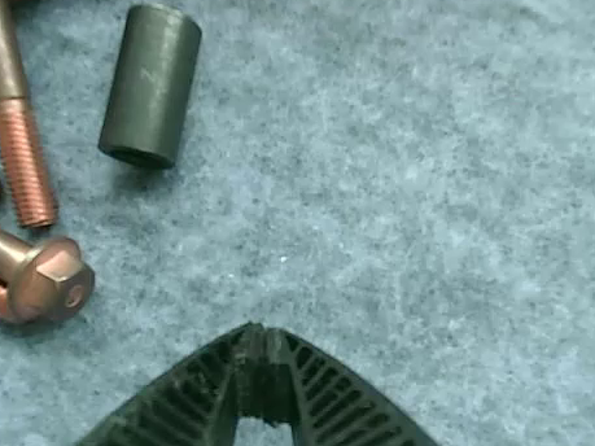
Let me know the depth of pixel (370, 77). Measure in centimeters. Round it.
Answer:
~14 cm
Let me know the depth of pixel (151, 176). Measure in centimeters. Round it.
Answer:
~14 cm
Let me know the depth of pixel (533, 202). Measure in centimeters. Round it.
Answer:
~14 cm
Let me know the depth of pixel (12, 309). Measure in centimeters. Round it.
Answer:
~13 cm
